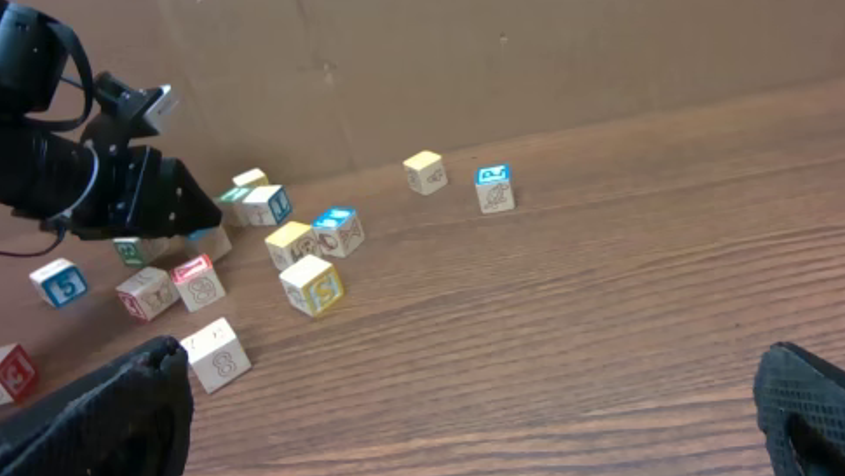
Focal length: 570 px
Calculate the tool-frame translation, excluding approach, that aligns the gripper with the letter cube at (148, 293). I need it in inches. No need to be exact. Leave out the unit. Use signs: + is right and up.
(-11, -8)
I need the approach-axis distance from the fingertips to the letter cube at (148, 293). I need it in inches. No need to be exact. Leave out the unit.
11
